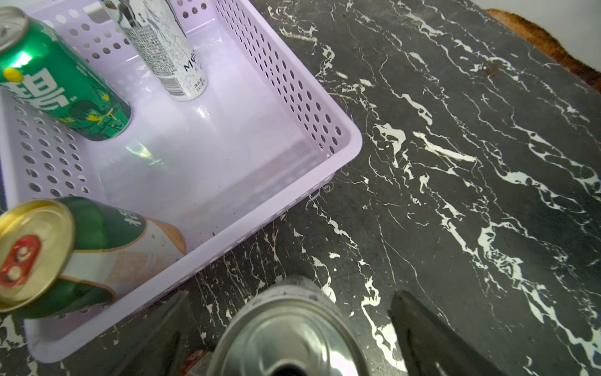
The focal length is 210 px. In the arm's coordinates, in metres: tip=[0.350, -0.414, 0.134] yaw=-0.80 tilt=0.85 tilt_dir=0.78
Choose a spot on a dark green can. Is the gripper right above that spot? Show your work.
Dark green can: at (86, 249)
Spot straight below the gripper: (294, 287)
Offset right in the picture ≈ -0.114 m
Offset up in the picture ≈ 0.023 m
Picture right, in the arm's axes = (cos(yaw), sin(yaw)) = (cos(-0.80), sin(-0.80)) = (0.697, -0.717)
Picture up, in the arm's axes = (-sin(yaw), cos(yaw)) = (0.717, 0.697)
Move = offset right × picture right + offset up × picture up = -0.114 × (0.697, -0.717) + 0.023 × (0.717, 0.697) = (-0.063, 0.098) m
New position = tip + move = (0.350, -0.414) + (-0.063, 0.098) = (0.287, -0.316) m
Distance to move = √((-0.063)² + 0.098²) = 0.117 m
Lined up (within 0.02 m)? 0.117 ≥ 0.02, so no
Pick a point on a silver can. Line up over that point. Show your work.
Silver can: at (147, 21)
Spot straight below the gripper: (294, 287)
Offset right in the picture ≈ -0.134 m
Offset up in the picture ≈ 0.211 m
Picture right, in the arm's axes = (cos(yaw), sin(yaw)) = (cos(-0.80), sin(-0.80)) = (0.697, -0.717)
Picture up, in the arm's axes = (-sin(yaw), cos(yaw)) = (0.717, 0.697)
Move = offset right × picture right + offset up × picture up = -0.134 × (0.697, -0.717) + 0.211 × (0.717, 0.697) = (0.058, 0.243) m
New position = tip + move = (0.350, -0.414) + (0.058, 0.243) = (0.408, -0.171) m
Distance to move = √(0.058² + 0.243²) = 0.250 m
Lined up before moving (within 0.02 m)? 0.250 ≥ 0.02, so no
